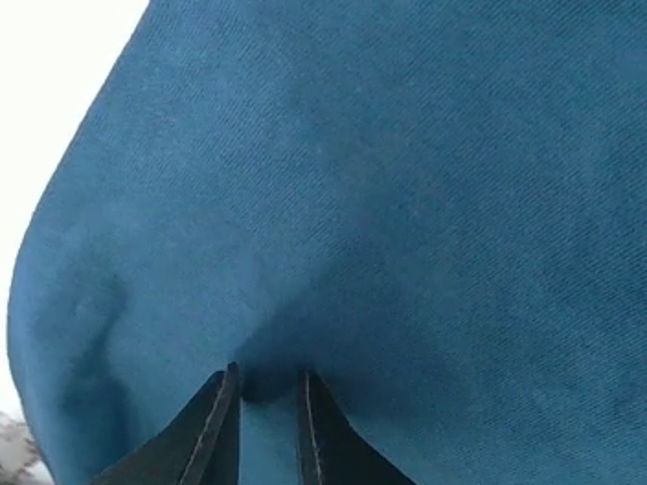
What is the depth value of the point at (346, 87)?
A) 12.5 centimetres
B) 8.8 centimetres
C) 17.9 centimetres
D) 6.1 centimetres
A
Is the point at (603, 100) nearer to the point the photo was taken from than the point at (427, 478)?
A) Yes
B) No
A
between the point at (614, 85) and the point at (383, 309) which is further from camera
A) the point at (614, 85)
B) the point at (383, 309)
B
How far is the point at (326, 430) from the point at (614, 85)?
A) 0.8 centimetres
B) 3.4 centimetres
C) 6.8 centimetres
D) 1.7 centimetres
C
